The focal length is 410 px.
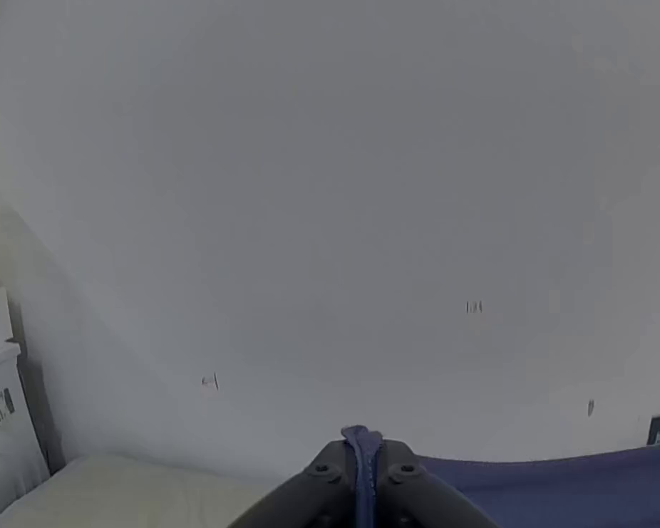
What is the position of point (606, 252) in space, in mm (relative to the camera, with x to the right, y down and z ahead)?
(657, -29, 815)

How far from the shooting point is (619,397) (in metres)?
0.849

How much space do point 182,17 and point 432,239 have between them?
841 millimetres

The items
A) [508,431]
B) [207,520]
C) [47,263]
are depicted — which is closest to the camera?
[207,520]

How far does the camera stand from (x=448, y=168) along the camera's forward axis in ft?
2.763

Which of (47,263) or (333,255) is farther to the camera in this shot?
(47,263)

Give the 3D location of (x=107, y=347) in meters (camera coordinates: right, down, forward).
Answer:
(-0.626, 0.229, 1.016)

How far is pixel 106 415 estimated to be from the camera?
105.0 centimetres

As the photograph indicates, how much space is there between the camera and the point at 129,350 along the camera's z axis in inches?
39.63

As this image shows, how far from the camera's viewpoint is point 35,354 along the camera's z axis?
1064 mm

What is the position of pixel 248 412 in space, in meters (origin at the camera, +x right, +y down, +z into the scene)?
(-0.213, 0.377, 0.978)

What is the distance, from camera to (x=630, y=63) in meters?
0.742

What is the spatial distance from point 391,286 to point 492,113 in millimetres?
454

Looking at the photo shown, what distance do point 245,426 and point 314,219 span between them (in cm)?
56.0

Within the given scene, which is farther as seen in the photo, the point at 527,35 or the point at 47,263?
the point at 47,263

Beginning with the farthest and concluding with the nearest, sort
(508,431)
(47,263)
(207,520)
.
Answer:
(47,263) → (508,431) → (207,520)

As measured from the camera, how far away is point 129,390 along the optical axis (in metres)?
1.025

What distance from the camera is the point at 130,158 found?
36.82 inches

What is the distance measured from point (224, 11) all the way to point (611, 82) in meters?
0.970

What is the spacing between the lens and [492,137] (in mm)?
820

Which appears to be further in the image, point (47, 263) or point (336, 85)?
point (47, 263)

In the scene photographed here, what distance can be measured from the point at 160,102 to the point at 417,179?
654mm

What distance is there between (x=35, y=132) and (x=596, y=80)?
1.539 metres
